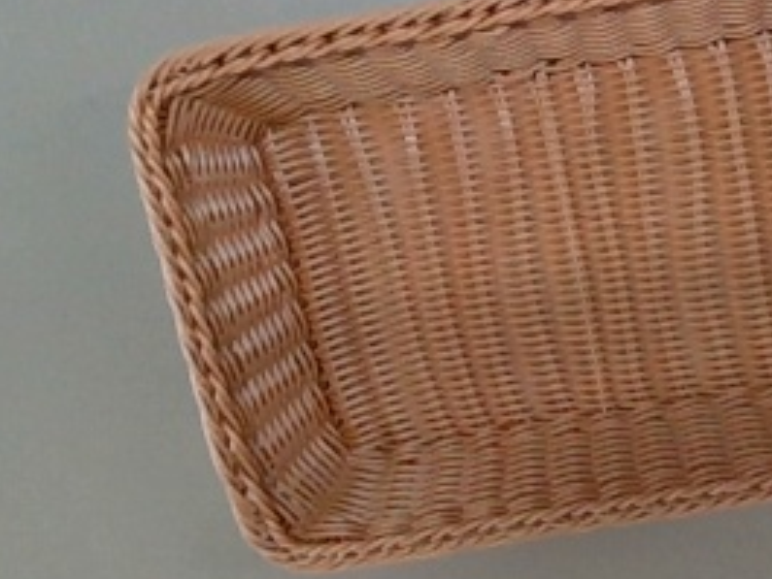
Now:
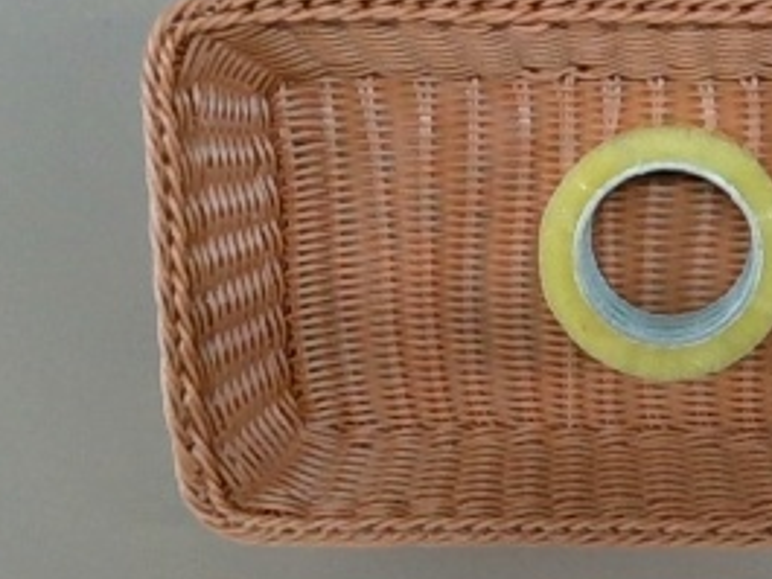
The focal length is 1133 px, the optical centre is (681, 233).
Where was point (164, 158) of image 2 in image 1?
[166, 221]
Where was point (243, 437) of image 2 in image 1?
[293, 473]
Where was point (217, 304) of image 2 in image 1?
[243, 351]
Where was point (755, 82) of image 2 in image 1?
[723, 45]
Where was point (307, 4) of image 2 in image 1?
[273, 48]
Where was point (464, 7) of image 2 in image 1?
[423, 23]
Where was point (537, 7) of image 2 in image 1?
[493, 11]
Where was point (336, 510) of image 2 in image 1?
[393, 527]
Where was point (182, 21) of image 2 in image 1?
[158, 87]
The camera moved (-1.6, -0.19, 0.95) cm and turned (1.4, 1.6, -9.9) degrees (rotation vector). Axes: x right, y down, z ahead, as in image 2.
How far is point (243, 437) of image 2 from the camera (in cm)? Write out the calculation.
Same point in image 1: (293, 473)
Lens distortion: small
Without the rotation = (293, 473) rotated by (-1.4, -1.6, 9.9) degrees = (217, 430)
Shift in x = 217 − 243 = -26 px
Pixels from centre = 217 − 681 = -464 px
Depth = (focal length × move right − pixels from centre × move ahead) ÷ shift = (1133 × (-1.6) − (-464) × 0.95) ÷ (-26) = (-1812.8 − (-440.8)) ÷ (-26) = -1372 ÷ (-26) = 52.8 cm
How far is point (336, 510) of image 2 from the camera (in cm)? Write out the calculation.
Same point in image 1: (393, 527)
Lens distortion: small
Without the rotation = (393, 527) rotated by (-1.4, -1.6, 9.9) degrees = (308, 502)
Shift in x = 308 − 336 = -28 px
Pixels from centre = 308 − 681 = -373 px
Depth = (focal length × move right − pixels from centre × move ahead) ÷ shift = (1133 × (-1.6) − (-373) × 0.95) ÷ (-28) = (-1812.8 − (-354.35)) ÷ (-28) = -1458.45 ÷ (-28) = 52.1 cm
